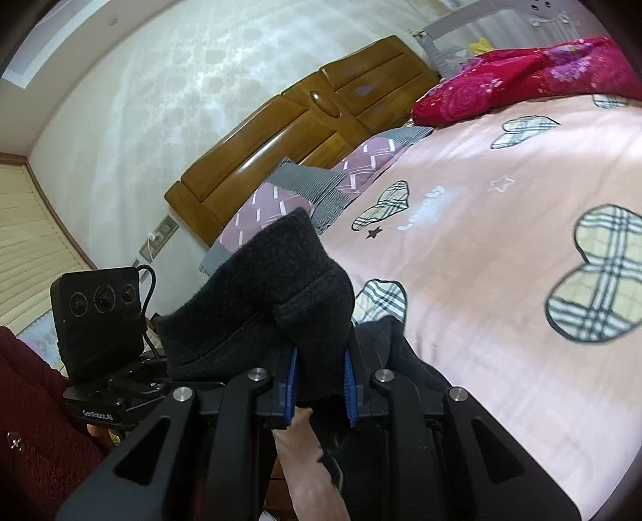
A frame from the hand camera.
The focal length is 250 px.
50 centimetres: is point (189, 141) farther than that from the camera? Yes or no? yes
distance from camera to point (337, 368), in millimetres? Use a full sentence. In this image, the depth of point (337, 368) is roughly 106 millimetres.
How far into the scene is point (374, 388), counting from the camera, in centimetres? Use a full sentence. Measured from the camera, point (374, 388) is 7.3 centimetres away.
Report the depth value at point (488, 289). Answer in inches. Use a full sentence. The camera sees point (488, 289) at a depth of 9.8 inches.
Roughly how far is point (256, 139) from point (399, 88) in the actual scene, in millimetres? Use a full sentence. Measured point to point, point (256, 139) and point (399, 88) are 961 millimetres apart.
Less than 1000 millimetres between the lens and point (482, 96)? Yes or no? yes
